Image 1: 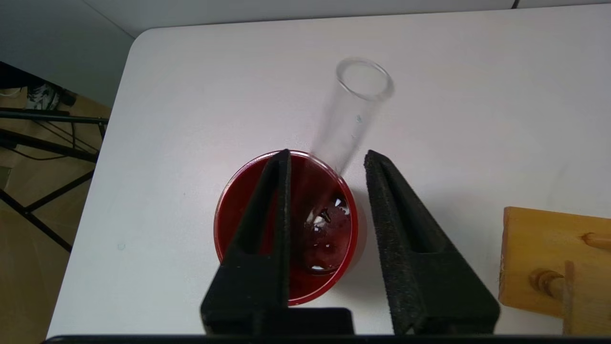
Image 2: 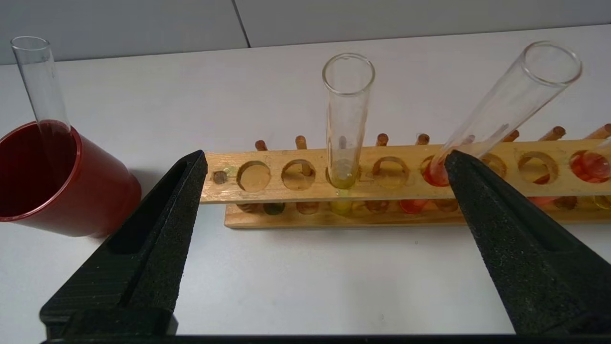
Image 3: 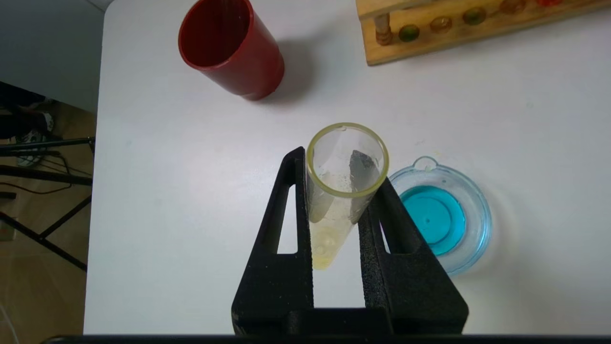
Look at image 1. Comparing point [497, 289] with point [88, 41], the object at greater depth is point [88, 41].
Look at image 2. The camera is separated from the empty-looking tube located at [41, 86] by 7.7 inches.
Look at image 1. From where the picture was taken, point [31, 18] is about 15.4 inches away.
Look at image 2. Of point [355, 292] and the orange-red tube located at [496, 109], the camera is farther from point [355, 292].
